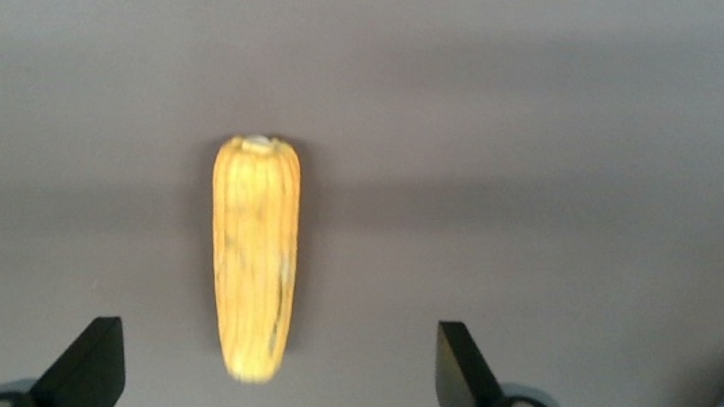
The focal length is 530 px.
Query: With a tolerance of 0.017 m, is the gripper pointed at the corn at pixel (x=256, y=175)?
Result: no
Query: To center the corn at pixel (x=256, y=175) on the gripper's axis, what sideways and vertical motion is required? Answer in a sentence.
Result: You'd move 0.022 m to the left and 0.026 m up.
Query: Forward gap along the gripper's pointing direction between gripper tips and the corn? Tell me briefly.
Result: Close to 0.128 m.
